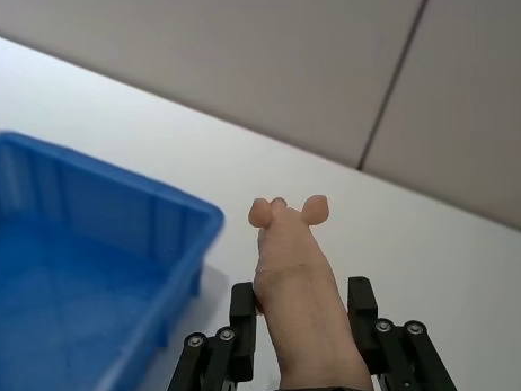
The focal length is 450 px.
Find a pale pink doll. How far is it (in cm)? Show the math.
Location: (296, 281)
Opposite edges: (260, 307), (337, 288)
Apparent size = sqrt((337 - 260)^2 + (307 - 288)^2) = 79 px
Actual size: about 2.9 cm
Distance from the camera = focal length * actual size / apparent size = 450 * 2.9 / 79 = 16.5 cm
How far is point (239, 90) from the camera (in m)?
0.520
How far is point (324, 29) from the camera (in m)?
0.449
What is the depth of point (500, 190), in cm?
48.3
